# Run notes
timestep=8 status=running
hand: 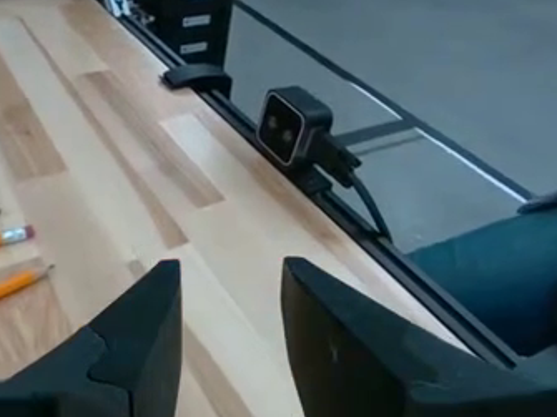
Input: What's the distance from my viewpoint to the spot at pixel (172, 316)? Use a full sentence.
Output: In camera coordinates, the spot at pixel (172, 316) has a depth of 0.08 meters.
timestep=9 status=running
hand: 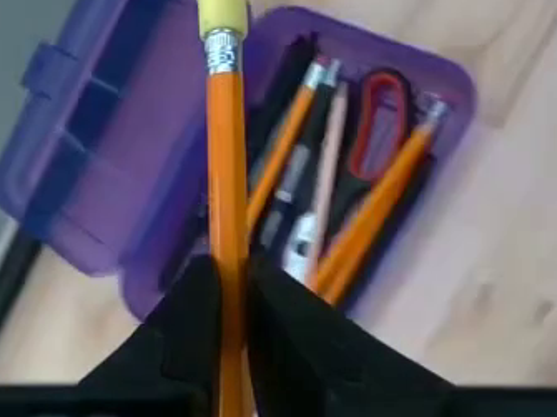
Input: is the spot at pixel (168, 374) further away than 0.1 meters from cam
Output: No.
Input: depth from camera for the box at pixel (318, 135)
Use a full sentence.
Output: From the lens, the box at pixel (318, 135) is about 0.32 meters away.
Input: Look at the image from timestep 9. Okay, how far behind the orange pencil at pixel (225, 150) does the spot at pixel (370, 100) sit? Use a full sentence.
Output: Along the optical axis, the spot at pixel (370, 100) is offset behind the orange pencil at pixel (225, 150) by 0.22 meters.
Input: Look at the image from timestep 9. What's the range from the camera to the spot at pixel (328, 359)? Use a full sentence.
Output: The estimated depth of the spot at pixel (328, 359) from the camera is 0.07 meters.
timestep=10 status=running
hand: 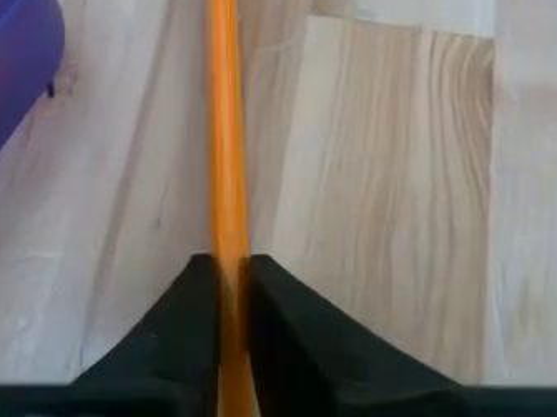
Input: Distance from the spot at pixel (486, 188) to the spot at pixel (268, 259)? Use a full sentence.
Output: Measured point to point, the spot at pixel (268, 259) and the spot at pixel (486, 188) are 0.04 meters apart.
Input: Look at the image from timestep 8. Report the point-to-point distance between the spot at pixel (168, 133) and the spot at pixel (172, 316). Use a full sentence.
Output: Going straight from the spot at pixel (168, 133) to the spot at pixel (172, 316) covers 0.36 meters.
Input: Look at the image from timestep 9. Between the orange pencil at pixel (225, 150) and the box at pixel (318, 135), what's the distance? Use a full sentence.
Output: The direct distance between the orange pencil at pixel (225, 150) and the box at pixel (318, 135) works out to 0.23 meters.
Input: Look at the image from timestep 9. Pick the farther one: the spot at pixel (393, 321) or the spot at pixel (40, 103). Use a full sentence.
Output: Of the spot at pixel (393, 321) and the spot at pixel (40, 103), the one with the larger depth is the spot at pixel (40, 103).
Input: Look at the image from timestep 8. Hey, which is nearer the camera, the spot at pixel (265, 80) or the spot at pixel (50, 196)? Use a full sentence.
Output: When the spot at pixel (265, 80) and the spot at pixel (50, 196) are compared by distance to the camera, the closer is the spot at pixel (50, 196).
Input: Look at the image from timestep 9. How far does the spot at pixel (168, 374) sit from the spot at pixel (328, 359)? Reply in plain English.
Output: Straight-line distance, the spot at pixel (328, 359) to the spot at pixel (168, 374): 0.02 meters.
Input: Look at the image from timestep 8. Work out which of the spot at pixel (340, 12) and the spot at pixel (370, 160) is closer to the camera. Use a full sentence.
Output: Looking at the spot at pixel (340, 12) and the spot at pixel (370, 160), the camera sits closer to the spot at pixel (370, 160).
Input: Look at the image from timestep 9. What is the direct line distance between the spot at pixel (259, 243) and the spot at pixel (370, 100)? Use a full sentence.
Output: The actual distance between the spot at pixel (259, 243) and the spot at pixel (370, 100) is close to 0.11 meters.
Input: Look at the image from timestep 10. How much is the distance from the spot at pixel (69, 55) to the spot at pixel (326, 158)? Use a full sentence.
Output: The spot at pixel (69, 55) and the spot at pixel (326, 158) sit about 0.05 meters from each other.
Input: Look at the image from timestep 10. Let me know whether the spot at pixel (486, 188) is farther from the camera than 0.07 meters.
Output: Yes.
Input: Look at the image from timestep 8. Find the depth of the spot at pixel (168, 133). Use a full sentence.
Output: The spot at pixel (168, 133) sits 0.42 meters from the camera.
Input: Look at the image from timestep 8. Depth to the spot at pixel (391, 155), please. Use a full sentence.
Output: The picture puts the spot at pixel (391, 155) at a depth of 1.99 meters.
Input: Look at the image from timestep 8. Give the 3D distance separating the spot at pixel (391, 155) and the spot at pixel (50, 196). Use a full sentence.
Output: The distance from the spot at pixel (391, 155) to the spot at pixel (50, 196) is 1.74 meters.
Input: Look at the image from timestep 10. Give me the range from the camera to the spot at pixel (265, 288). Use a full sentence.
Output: The spot at pixel (265, 288) is at a depth of 0.09 meters.
